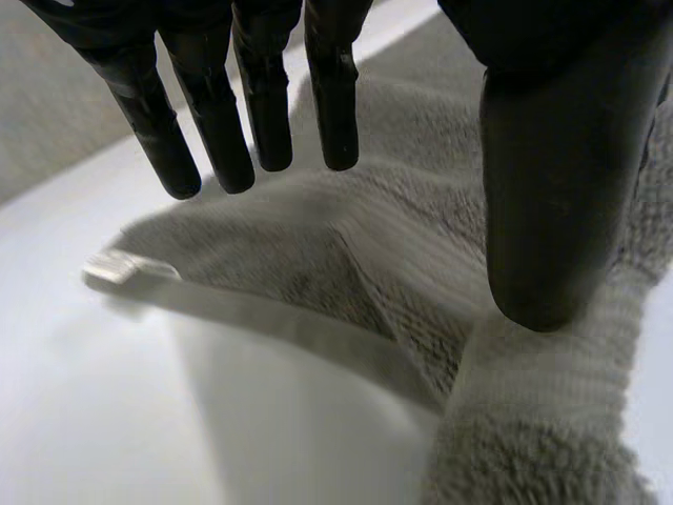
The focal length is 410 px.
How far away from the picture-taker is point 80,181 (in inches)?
21.18

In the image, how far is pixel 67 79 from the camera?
21.57 inches

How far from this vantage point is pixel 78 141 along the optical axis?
22.95 inches

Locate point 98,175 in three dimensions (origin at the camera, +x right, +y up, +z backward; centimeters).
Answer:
(-31.4, 10.6, -53.8)

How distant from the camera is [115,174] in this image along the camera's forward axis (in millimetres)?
520

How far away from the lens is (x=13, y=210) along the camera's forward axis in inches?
21.11

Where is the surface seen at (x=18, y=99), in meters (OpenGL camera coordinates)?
(-0.414, 0.203, -0.531)

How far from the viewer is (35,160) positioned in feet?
1.86

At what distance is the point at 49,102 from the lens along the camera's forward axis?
54.8 cm

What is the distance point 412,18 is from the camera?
61.7cm

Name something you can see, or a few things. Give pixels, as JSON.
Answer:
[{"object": "towel", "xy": [400, 242]}]
